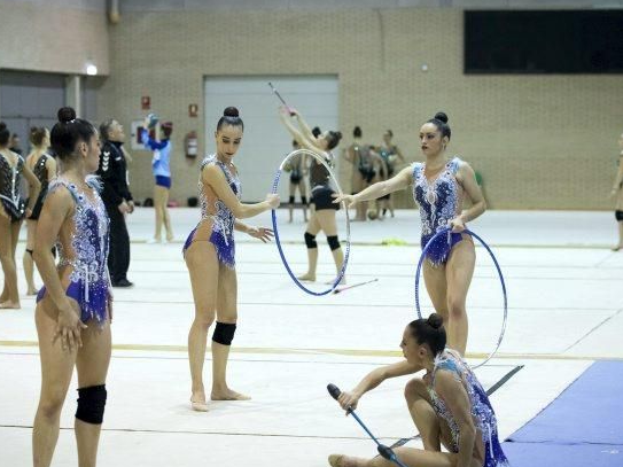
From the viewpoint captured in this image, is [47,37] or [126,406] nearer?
[126,406]

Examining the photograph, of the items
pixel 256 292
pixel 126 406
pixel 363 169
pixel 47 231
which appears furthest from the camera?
pixel 363 169

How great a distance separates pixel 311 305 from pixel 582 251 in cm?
931

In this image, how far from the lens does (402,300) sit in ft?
52.7

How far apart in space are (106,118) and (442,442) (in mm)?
30933

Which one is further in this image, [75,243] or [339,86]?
[339,86]

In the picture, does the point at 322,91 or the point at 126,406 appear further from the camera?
the point at 322,91

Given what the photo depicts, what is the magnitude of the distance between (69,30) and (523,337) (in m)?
24.6

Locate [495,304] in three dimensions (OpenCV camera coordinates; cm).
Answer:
(220, 85, 1573)

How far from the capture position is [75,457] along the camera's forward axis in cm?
789

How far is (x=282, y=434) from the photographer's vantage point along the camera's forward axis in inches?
339

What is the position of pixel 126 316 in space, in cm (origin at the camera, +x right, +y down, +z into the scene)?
(-205, 92, 1448)

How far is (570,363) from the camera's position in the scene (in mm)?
11442

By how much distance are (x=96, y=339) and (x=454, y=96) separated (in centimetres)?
2979

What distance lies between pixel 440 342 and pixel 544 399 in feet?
8.94

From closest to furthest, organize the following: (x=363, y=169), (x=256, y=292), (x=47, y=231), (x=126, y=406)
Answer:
(x=47, y=231)
(x=126, y=406)
(x=256, y=292)
(x=363, y=169)

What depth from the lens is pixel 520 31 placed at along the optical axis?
35.2m

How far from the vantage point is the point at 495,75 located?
35.5 metres

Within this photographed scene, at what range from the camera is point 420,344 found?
286 inches

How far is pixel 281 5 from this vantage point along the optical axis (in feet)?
120

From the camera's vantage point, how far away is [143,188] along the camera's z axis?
3794 centimetres

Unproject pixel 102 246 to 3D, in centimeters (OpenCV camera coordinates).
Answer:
(-111, 7, 693)

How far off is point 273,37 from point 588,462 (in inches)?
1175
